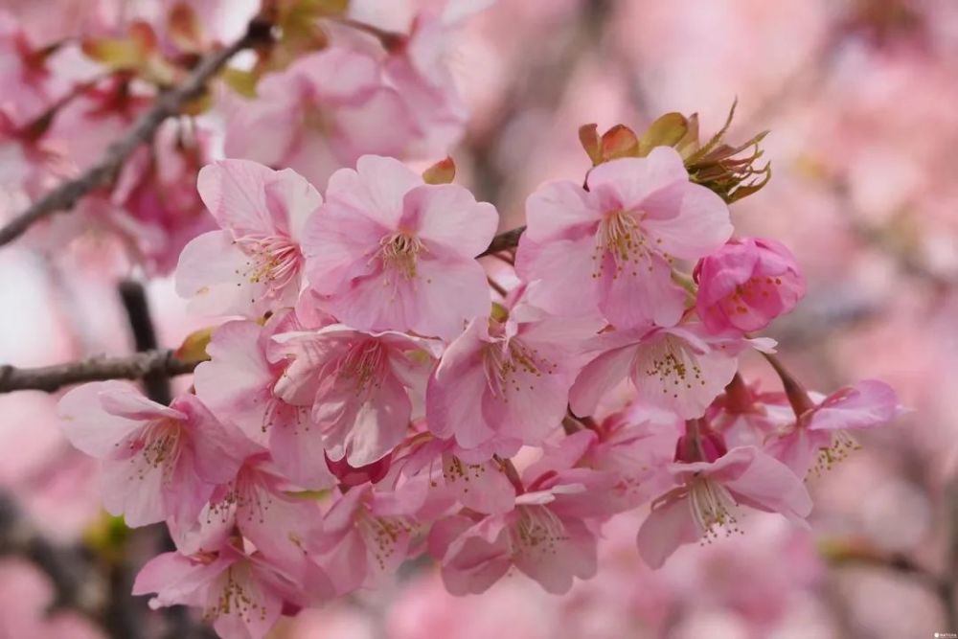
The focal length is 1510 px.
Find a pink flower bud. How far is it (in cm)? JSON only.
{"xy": [747, 285], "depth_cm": 22.8}
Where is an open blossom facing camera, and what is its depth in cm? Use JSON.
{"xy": [620, 239], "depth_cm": 23.5}
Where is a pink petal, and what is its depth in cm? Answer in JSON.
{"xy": [460, 390], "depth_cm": 23.0}
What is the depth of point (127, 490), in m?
0.251
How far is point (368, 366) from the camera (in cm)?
23.3
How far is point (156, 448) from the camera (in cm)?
24.7
